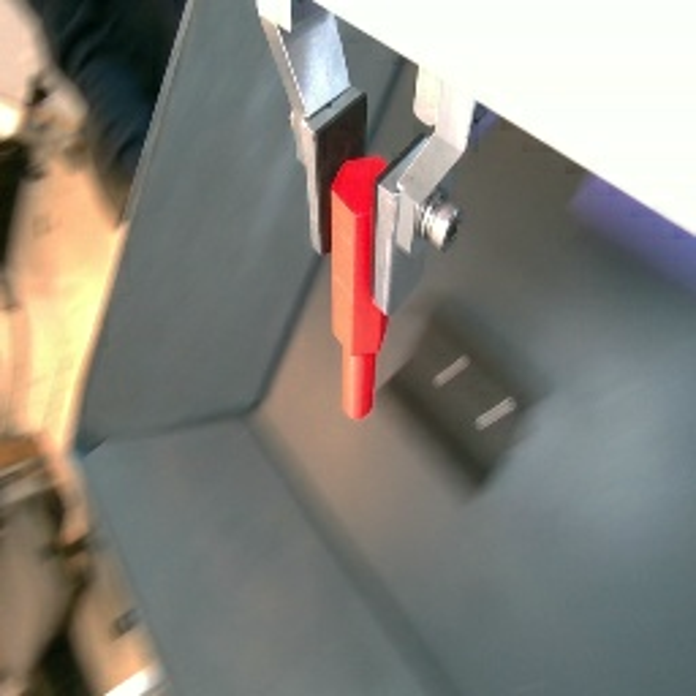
Depth comparison of point (354, 670) and point (575, 463): the farther is point (354, 670).
Judging by eye, point (545, 607) is 36.7 centimetres from the camera.
Comparing point (137, 439) and point (509, 207), the more distant object is point (137, 439).
Of point (507, 199) and point (42, 409), the more distant from the viewpoint is point (42, 409).
